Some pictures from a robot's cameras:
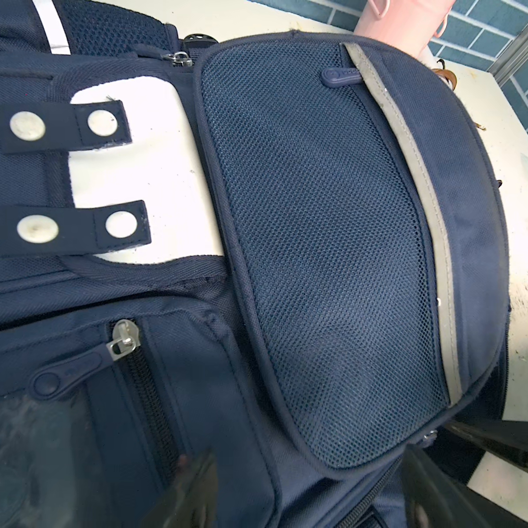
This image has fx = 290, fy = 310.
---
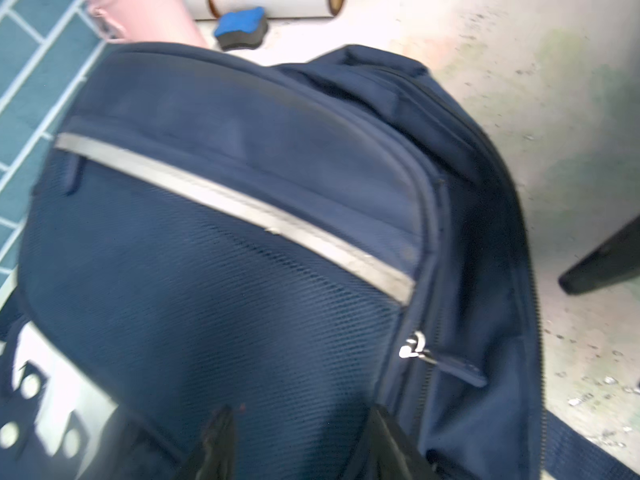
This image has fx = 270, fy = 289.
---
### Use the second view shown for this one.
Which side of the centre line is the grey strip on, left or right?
left

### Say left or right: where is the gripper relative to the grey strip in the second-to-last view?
left

